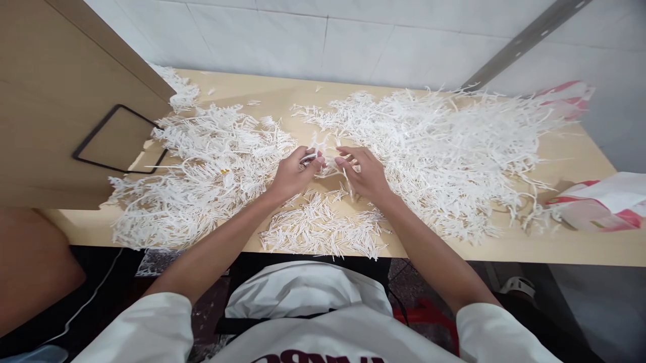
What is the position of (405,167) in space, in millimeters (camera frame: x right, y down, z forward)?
(202, -44, 361)

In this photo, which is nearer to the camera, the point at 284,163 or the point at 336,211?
the point at 284,163

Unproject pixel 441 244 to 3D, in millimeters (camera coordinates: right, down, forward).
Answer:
(200, 133, 256)

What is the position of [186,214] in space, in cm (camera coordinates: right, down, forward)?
(-24.5, 8.2, 30.1)

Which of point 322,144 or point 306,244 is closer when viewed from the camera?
point 322,144

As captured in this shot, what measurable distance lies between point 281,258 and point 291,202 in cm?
33.7

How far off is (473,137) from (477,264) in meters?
1.30

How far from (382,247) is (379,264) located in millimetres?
298

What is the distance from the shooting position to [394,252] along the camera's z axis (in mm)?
299

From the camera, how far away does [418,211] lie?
0.33 m

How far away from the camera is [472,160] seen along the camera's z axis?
1.129ft

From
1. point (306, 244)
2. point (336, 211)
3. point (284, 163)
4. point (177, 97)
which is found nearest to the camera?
point (284, 163)

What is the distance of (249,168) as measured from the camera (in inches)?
13.24

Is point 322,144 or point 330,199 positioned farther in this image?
point 330,199

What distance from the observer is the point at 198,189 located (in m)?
0.30

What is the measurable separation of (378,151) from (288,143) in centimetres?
21.3

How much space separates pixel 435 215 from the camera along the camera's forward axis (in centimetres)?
33.2

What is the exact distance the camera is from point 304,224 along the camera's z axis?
306mm

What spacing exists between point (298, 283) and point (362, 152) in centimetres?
36.6

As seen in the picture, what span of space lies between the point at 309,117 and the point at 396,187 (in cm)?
31.1

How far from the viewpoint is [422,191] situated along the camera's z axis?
34.5cm

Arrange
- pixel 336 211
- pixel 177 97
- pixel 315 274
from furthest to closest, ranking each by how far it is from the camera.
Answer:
pixel 177 97 → pixel 315 274 → pixel 336 211

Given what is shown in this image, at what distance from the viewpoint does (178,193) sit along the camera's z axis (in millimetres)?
292
